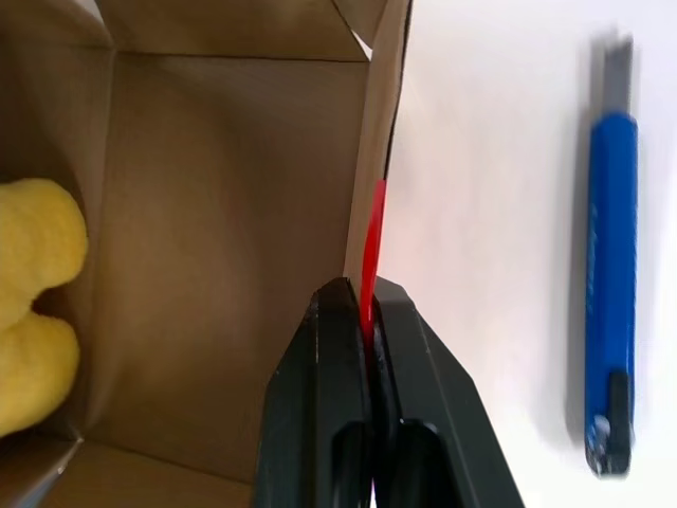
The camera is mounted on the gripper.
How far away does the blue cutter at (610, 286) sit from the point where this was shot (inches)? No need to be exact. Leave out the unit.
5
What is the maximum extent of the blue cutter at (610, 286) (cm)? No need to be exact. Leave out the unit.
15
